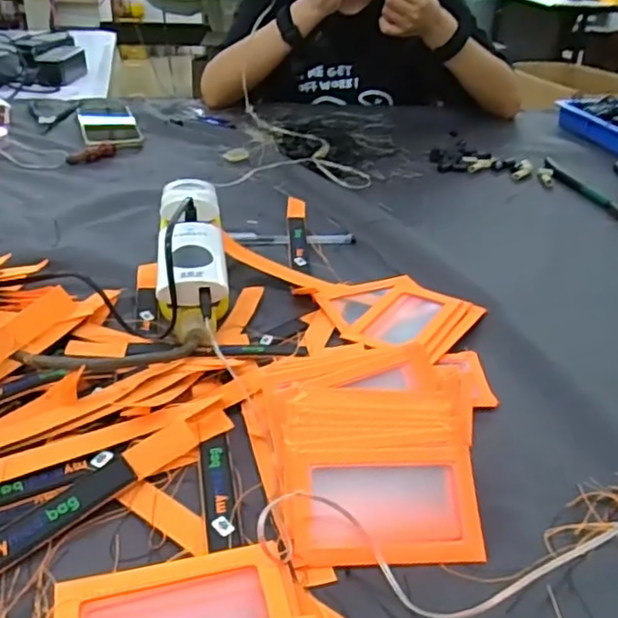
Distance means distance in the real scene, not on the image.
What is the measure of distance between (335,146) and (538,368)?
1.619ft

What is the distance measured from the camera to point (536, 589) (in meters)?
0.326

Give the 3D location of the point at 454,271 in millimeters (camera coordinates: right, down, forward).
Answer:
(143, -37, 613)

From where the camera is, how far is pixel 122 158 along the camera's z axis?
2.716 ft

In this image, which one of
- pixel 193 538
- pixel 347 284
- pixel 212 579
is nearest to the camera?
pixel 212 579

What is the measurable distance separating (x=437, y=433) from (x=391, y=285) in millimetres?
222

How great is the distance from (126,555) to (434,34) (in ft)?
2.758

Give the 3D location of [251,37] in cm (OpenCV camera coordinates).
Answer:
(-8.4, -39.3, 90.4)

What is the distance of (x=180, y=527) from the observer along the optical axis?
1.135ft

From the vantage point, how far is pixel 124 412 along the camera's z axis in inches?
15.85

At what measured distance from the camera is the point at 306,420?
0.377 meters

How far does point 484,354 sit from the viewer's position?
19.56 inches

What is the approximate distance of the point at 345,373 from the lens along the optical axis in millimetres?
413

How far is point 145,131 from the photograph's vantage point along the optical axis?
89.9 centimetres

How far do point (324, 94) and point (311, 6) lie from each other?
0.824 feet

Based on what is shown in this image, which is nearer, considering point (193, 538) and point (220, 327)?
point (193, 538)

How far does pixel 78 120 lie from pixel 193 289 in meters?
0.565

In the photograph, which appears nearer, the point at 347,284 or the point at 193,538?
the point at 193,538

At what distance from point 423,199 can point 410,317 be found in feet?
0.917

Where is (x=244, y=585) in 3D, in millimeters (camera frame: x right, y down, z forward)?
(-32, 136, 305)

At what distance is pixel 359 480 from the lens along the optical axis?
36.1 centimetres

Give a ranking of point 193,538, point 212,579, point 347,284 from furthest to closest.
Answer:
point 347,284
point 193,538
point 212,579
